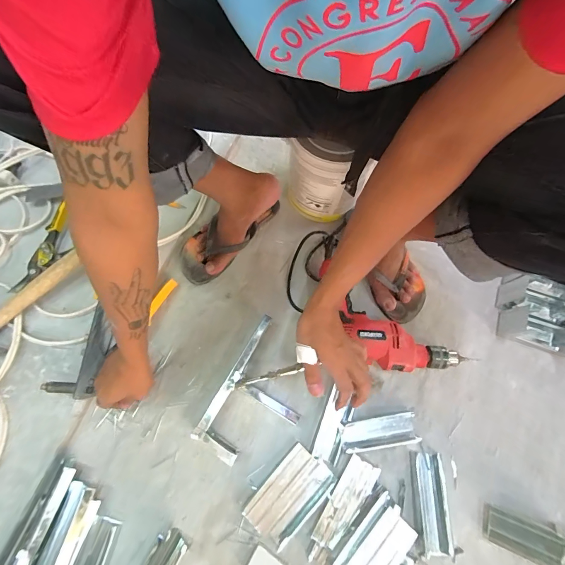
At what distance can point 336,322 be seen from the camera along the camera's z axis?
1.467 feet

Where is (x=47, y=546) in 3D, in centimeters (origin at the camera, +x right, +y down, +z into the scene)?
(-34.9, 38.9, 47.8)

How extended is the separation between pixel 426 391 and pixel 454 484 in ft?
0.480

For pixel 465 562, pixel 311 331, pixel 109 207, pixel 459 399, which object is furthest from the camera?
pixel 459 399

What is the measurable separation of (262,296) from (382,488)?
387 mm

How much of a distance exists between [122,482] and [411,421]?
0.502 meters

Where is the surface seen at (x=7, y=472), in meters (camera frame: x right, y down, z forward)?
(-0.439, 0.302, 0.510)

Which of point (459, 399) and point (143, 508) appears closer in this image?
point (143, 508)

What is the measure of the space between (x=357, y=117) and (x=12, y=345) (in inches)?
27.26

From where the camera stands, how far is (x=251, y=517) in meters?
0.511

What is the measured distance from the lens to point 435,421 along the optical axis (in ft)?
1.912

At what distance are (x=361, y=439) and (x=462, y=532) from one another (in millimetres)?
193

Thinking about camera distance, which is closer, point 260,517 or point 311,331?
point 311,331

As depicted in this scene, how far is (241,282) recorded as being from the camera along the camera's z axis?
671mm

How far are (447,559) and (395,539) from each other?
0.092 meters

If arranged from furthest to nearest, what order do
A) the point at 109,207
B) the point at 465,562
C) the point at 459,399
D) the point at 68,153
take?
1. the point at 459,399
2. the point at 465,562
3. the point at 109,207
4. the point at 68,153

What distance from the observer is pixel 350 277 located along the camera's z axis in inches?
16.18

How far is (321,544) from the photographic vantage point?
1.663 ft

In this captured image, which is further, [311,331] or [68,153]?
[311,331]

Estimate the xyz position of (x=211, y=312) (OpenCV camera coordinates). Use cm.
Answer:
(-14.7, 6.0, 65.3)

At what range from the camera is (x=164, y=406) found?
0.580m

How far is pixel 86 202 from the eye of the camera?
29.0 cm

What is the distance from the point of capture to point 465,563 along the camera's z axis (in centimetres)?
50.1
